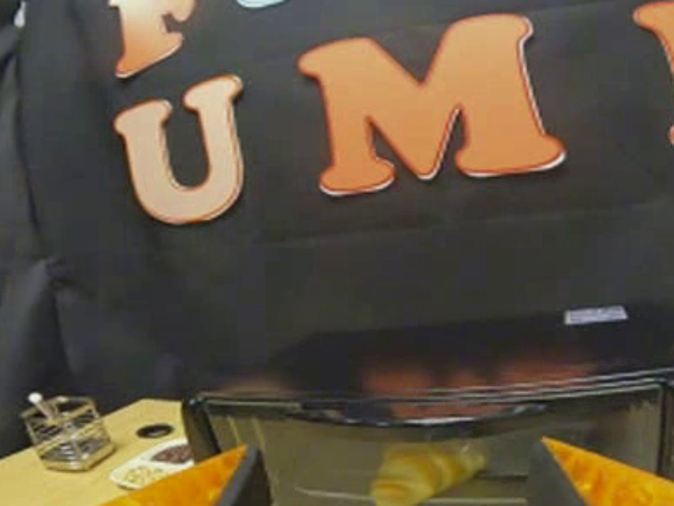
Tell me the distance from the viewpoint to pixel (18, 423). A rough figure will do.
Close to 101 cm.
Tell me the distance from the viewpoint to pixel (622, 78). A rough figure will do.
Close to 67 cm.
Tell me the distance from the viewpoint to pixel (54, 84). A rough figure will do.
Close to 108 cm.
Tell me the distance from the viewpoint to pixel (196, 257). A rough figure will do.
Close to 96 cm.
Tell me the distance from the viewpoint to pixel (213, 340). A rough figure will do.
Close to 97 cm.
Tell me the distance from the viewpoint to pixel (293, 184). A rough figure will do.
Close to 87 cm.
